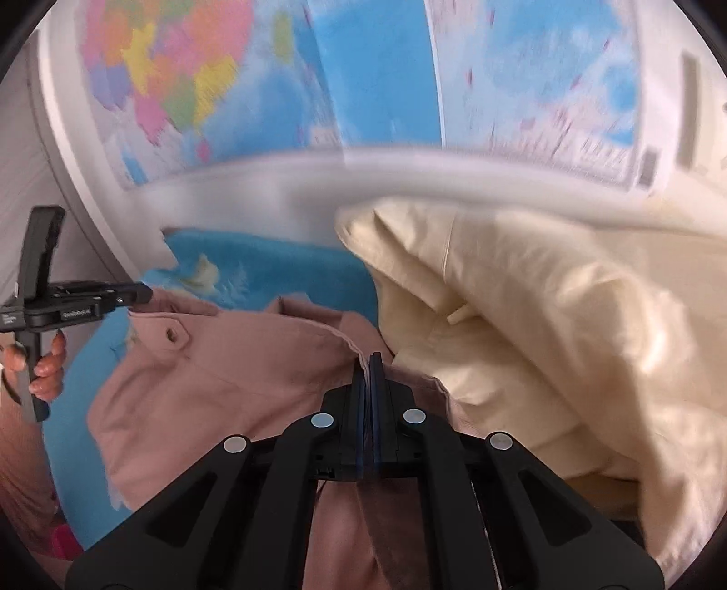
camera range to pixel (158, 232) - 61.3 cm
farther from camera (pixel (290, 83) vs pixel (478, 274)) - Pixel (290, 83)
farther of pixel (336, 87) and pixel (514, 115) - Pixel (336, 87)
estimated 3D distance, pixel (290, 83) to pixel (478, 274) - 23.2 cm
